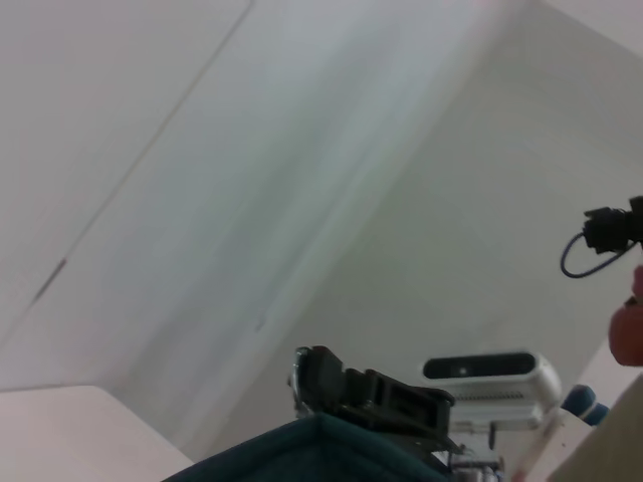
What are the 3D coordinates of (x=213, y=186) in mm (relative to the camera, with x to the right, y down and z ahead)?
(-113, -64, 680)

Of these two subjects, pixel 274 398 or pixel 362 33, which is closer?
pixel 362 33

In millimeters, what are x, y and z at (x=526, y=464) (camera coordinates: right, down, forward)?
(515, 538, 1504)

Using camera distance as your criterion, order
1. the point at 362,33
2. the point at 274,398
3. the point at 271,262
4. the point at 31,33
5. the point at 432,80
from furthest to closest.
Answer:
the point at 274,398
the point at 432,80
the point at 271,262
the point at 362,33
the point at 31,33

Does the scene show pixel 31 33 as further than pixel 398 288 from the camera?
No

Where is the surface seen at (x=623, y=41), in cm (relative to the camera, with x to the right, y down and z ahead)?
(76.3, -50.1, 152.8)

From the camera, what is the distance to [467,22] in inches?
46.87

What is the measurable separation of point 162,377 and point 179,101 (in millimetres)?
522

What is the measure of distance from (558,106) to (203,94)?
4.087ft

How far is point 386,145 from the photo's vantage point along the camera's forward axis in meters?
1.234

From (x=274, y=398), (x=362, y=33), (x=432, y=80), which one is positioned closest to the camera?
(x=362, y=33)

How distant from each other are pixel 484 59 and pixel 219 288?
1.046 meters

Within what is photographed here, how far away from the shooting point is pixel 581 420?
1.529 metres

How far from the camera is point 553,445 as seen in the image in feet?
4.945

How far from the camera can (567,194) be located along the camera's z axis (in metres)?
1.531

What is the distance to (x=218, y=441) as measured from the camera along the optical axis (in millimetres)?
1489

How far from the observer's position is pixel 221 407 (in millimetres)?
1377

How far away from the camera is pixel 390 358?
151.6cm

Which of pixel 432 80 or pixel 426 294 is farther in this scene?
pixel 426 294

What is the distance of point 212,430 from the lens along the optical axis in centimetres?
144.8

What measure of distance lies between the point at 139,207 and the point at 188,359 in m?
0.466

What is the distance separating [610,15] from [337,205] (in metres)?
0.911

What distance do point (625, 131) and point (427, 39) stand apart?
0.762 metres
